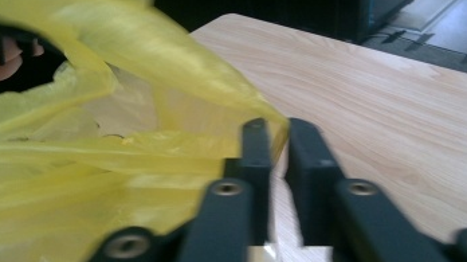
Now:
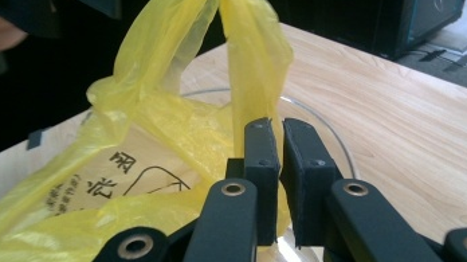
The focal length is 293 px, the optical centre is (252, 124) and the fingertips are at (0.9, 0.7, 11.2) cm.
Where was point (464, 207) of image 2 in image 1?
[407, 168]
